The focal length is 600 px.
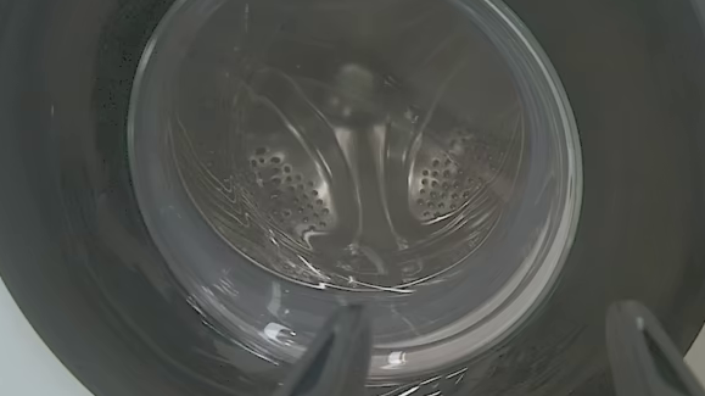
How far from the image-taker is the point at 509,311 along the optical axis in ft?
1.59

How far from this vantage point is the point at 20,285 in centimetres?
44.5

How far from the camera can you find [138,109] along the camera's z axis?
17.67 inches

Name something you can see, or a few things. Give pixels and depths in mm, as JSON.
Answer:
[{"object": "steel drum", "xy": [353, 163], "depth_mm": 483}, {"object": "door", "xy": [488, 310], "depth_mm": 493}]

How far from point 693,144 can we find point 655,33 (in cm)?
7.9

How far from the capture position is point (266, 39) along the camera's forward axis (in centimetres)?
44.3

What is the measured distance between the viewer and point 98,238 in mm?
458

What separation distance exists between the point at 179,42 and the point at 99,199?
0.397 feet

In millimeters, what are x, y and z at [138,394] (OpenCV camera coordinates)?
(-157, 148, 472)

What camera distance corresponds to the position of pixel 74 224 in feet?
1.47

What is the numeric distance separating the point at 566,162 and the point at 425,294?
16.5 cm

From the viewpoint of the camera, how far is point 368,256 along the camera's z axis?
0.51m

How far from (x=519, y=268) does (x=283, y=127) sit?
0.715 feet

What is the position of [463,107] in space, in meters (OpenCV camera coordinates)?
(0.084, -0.068, 0.453)

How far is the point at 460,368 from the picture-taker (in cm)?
48.3
